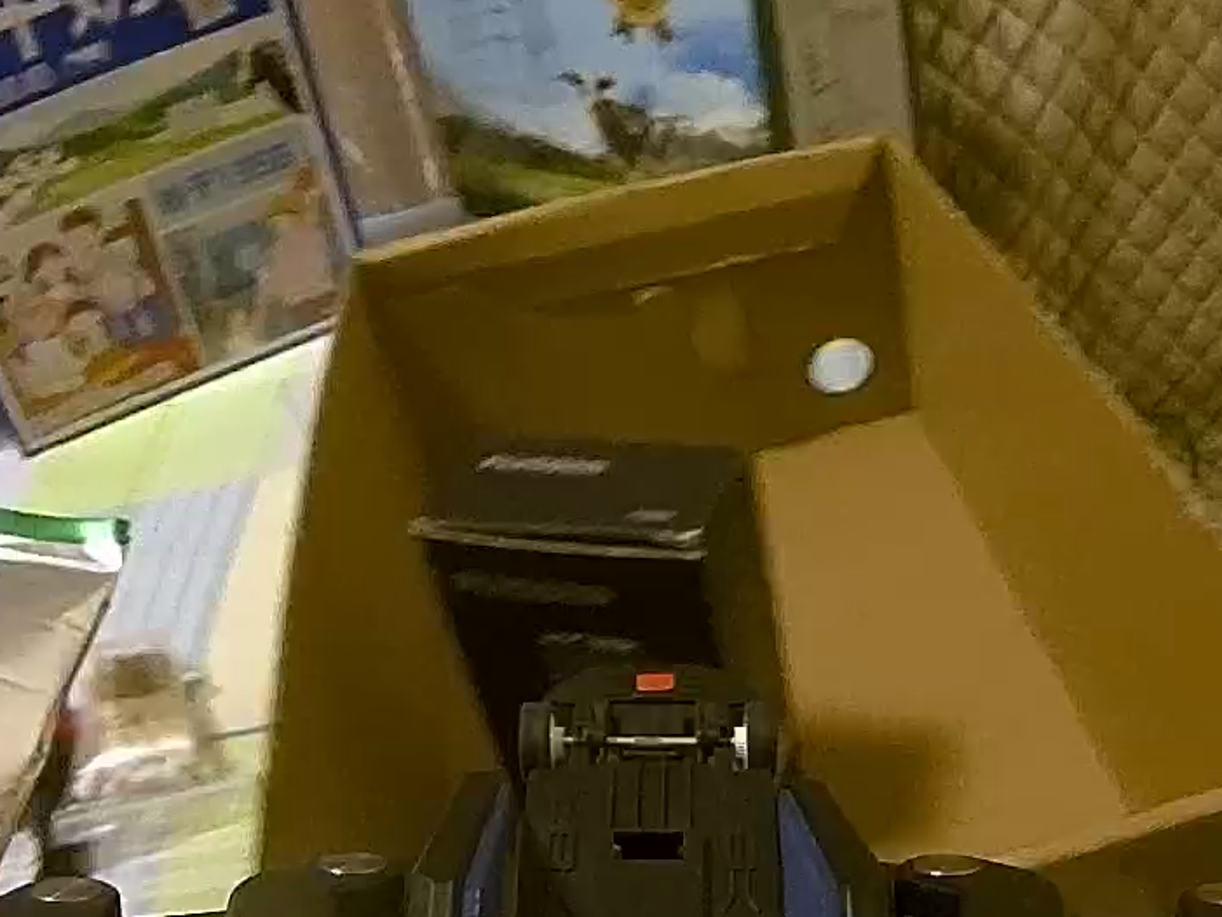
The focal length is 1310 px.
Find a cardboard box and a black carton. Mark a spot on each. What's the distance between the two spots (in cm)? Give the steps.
Cardboard box: pixel (611, 18), depth ≈ 63.4 cm
Black carton: pixel (572, 553), depth ≈ 32.1 cm
Difference across the image ≈ 25.6 cm
Depth difference = 63.4 - 32.1 = 31.3 cm
Straight-line distance = √(difference across the image² + depth difference²) = √(25.6² + 31.3²) = 40.4 cm
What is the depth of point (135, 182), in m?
0.641
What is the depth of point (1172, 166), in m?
0.813
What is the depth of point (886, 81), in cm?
65.1
